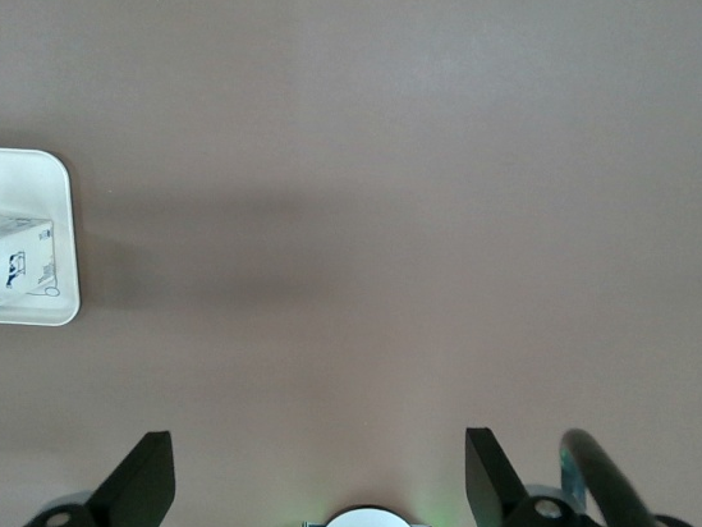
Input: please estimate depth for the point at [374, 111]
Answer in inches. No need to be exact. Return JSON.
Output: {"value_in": 22}
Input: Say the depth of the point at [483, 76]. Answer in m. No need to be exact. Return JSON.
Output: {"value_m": 0.55}
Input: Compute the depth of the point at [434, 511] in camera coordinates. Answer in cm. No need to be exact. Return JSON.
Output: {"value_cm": 71}
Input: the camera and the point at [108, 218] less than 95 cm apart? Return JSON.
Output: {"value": true}
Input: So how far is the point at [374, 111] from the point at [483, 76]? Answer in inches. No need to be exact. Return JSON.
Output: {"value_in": 5}
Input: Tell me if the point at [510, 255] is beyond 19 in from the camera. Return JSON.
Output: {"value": true}
